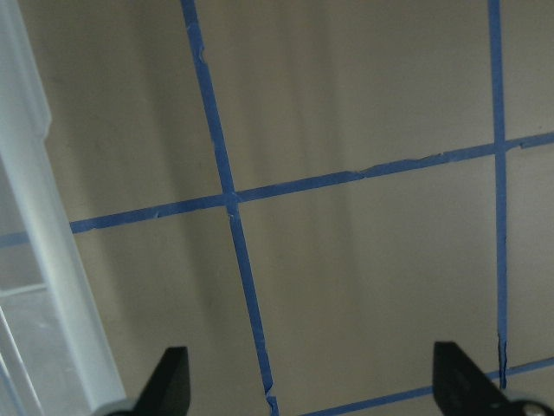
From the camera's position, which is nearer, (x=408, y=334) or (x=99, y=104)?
(x=99, y=104)

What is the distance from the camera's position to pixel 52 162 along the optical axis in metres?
0.315

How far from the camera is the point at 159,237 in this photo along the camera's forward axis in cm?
34.1

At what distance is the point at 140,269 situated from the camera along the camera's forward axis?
347mm

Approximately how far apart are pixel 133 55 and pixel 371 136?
0.197 m

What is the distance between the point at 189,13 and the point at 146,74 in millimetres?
55

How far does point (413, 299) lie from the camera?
0.383 metres

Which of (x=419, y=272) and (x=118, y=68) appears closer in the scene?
(x=118, y=68)

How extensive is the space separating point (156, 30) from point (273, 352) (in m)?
0.294

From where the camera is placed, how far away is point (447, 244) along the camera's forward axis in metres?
0.371

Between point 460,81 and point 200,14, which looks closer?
point 200,14

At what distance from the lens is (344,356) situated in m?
0.392

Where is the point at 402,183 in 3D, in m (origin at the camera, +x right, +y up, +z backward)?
(0.107, 0.022, -0.350)

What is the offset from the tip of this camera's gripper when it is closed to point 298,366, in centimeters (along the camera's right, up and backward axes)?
(0.7, -9.5, -23.0)

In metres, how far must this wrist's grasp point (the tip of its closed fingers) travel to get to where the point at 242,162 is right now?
0.200

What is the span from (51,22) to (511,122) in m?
0.374

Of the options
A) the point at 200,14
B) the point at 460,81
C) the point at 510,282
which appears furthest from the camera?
the point at 510,282

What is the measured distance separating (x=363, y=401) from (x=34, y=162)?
374 millimetres

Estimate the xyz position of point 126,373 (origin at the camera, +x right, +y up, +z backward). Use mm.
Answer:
(-141, -153, -372)

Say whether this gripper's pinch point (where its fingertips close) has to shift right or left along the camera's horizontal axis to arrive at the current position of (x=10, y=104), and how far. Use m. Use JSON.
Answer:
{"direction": "left", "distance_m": 0.126}

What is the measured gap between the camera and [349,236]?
1.176ft

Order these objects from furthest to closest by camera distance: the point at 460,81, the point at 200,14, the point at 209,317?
the point at 209,317 > the point at 460,81 > the point at 200,14

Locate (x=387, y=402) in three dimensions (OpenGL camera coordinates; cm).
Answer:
(11.1, -19.9, -41.2)

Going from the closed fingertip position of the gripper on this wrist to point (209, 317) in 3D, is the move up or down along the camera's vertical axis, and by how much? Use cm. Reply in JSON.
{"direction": "down", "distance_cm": 4.2}

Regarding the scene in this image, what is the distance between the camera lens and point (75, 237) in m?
0.333

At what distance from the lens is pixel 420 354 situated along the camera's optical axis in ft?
1.316

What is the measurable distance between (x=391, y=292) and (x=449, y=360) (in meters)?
0.254
